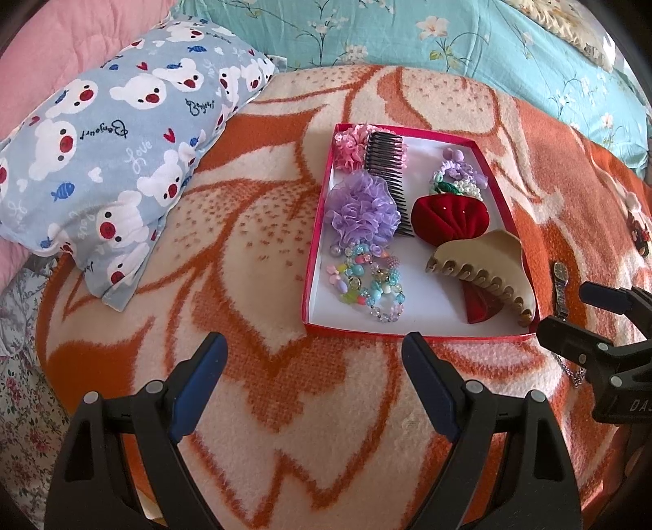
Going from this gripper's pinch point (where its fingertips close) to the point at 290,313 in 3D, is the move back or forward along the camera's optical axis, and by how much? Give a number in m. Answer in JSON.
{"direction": "forward", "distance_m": 0.077}

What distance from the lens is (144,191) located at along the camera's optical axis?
9.18 inches

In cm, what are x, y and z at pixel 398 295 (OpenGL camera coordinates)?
(7.2, -2.4, -20.4)

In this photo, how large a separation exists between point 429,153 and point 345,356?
295mm

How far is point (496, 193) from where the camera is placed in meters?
0.237

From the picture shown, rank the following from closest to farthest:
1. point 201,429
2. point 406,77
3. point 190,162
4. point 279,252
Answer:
1. point 201,429
2. point 279,252
3. point 190,162
4. point 406,77

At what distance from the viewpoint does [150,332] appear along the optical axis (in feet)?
0.673

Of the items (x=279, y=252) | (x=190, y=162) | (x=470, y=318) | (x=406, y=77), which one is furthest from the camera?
(x=406, y=77)

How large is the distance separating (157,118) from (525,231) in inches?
18.86

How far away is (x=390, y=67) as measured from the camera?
35.6 centimetres

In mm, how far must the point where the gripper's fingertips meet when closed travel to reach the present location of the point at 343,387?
71

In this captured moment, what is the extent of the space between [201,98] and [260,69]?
0.193 metres

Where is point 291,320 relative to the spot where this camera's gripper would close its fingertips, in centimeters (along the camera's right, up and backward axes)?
(-1.8, -1.0, -7.4)

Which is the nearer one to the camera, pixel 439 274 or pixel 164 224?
pixel 439 274

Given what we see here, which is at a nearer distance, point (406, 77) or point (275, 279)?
point (275, 279)

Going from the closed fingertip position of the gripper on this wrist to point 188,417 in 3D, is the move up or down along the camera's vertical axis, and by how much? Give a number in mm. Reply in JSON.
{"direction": "down", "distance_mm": 17}

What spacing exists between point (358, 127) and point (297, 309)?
23.7 cm

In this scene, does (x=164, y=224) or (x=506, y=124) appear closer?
(x=164, y=224)

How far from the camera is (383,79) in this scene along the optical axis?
0.365m

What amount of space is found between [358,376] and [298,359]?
1.91 inches

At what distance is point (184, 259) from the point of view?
252mm

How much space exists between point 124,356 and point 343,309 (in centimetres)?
22.8

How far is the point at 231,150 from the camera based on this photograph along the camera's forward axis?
0.350 meters

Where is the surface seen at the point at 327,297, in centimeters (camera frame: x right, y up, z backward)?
(1.2, -2.6, -21.4)

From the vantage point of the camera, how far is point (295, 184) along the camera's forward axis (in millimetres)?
296

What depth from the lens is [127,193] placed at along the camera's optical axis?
21.4 centimetres

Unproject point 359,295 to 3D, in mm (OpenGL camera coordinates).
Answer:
(38, -24, -207)
